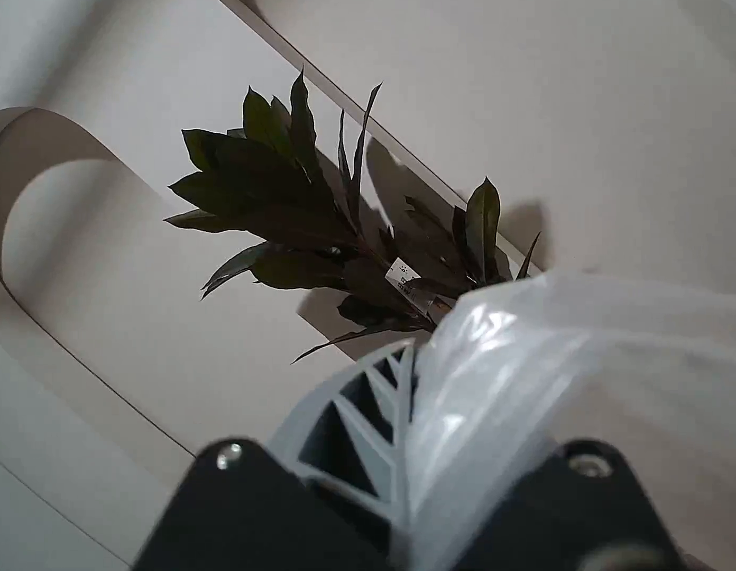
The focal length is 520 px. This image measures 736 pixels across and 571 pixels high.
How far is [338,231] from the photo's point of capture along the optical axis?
1.101 m

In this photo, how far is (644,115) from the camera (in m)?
1.256

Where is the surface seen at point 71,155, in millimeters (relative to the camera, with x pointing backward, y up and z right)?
(-1532, 377, -913)

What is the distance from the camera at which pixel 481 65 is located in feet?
4.201

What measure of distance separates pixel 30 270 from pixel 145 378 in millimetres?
526

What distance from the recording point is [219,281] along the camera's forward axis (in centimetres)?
114.3

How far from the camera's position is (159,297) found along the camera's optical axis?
5.450 feet

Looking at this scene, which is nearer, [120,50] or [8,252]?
[120,50]

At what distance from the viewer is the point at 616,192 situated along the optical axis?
4.418 feet

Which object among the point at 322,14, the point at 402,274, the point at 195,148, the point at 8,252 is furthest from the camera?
the point at 8,252

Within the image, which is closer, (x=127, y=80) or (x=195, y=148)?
(x=195, y=148)

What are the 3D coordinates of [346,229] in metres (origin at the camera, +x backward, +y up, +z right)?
(-1.124, 0.117, -0.051)

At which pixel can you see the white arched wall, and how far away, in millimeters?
(489, 54), 1265 millimeters

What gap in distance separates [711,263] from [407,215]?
3.030 feet

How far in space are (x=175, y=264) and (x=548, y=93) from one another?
120.7cm

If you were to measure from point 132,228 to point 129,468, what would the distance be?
0.760 m

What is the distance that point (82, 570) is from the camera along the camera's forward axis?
1.690m

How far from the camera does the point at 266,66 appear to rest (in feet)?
3.890
